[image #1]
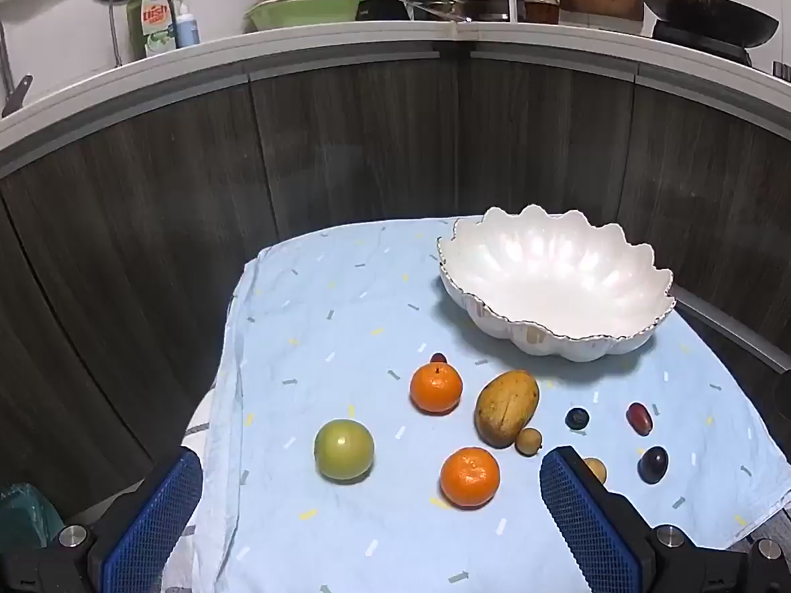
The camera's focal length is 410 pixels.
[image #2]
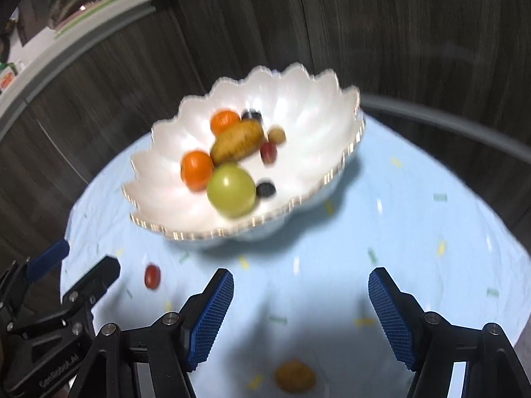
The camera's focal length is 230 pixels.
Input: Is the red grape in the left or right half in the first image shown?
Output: Right
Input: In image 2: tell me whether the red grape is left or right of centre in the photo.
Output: Left
